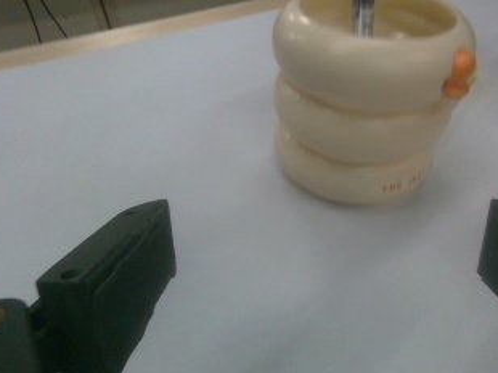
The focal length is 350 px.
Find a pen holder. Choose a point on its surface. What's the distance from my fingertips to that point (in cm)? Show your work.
Where the fingertips would meet: at (321, 216), depth ~ 11.4 cm
Pen holder: at (370, 92), depth ~ 15.3 cm
Forward = object depth - fingertip depth = 15.3 - 11.4 = 3.9 cm
Right of the fingertips ~ 2.5 cm
Down from the fingertips ~ -5.2 cm
Total distance = sqrt(forward**2 + right**2 + down**2) = sqrt(3.9**2 + 2.5**2 + (-5.2)**2) = 7.0 cm
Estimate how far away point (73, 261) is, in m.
0.07
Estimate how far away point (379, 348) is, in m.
0.16
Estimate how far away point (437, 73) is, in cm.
15.0
